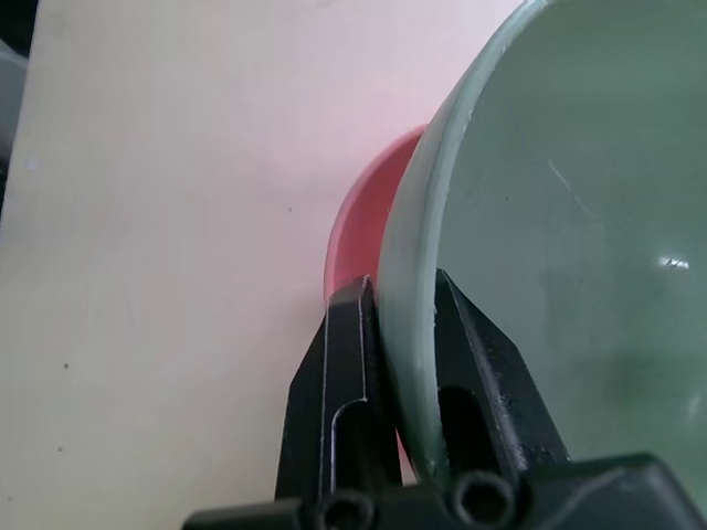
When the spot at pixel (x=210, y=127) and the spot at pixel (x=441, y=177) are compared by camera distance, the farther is the spot at pixel (x=210, y=127).
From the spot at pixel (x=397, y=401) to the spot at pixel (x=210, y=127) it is 18.7 cm.
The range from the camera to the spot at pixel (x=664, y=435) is 13.6 cm.
